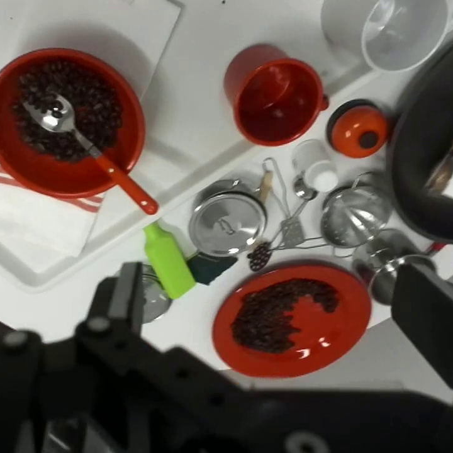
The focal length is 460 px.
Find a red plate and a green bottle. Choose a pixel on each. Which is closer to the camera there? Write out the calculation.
Red plate: at (228, 315), depth ~ 66.9 cm
Green bottle: at (167, 260), depth ~ 57.9 cm
Compare the depths: 57.9 < 66.9
Closer to the camera: green bottle
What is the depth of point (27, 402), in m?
0.091
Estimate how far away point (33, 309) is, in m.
0.679
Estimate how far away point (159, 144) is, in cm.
55.3
